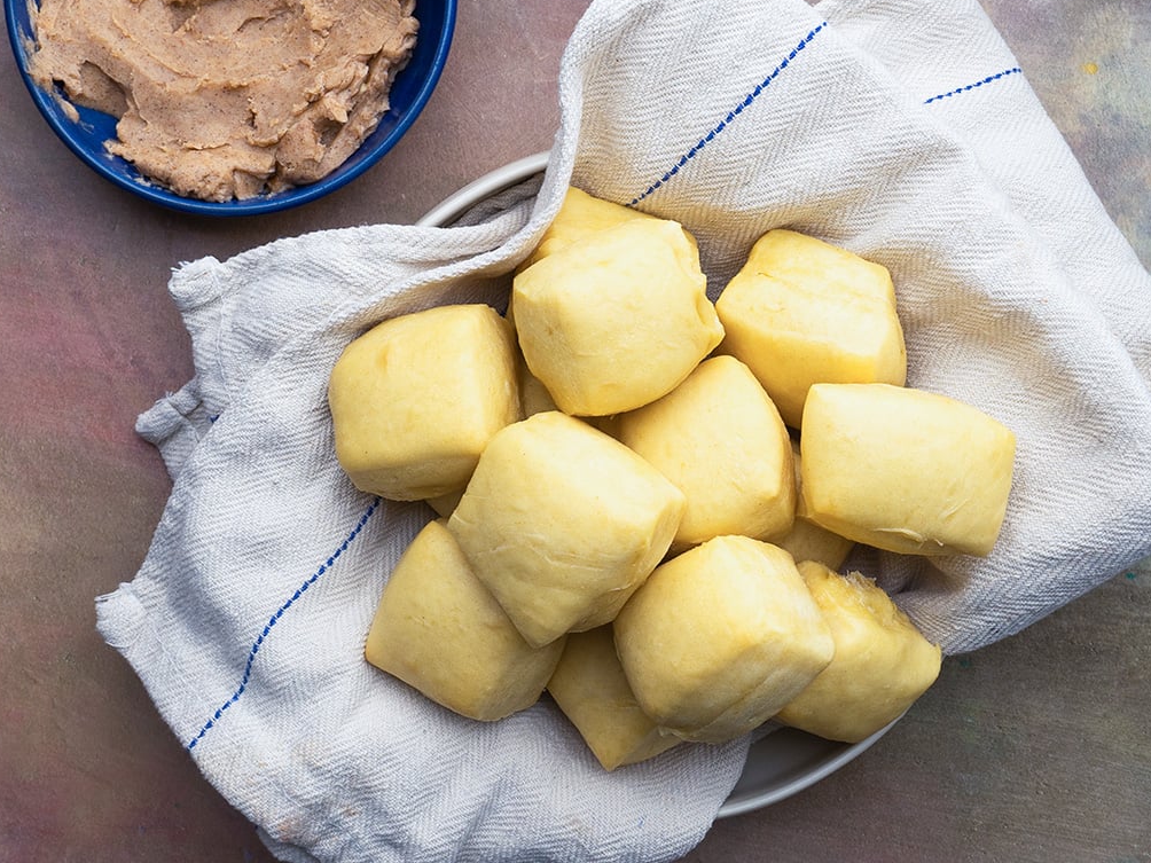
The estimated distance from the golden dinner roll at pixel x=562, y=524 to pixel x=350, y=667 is ten centimetres.
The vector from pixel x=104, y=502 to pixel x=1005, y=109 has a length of thirty-three centimetres.
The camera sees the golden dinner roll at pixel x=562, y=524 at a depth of forty-five centimetres.
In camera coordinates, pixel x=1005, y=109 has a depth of fifty-one centimetres.
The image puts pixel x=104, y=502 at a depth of fifty-six centimetres.
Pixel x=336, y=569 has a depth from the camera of fifty centimetres.
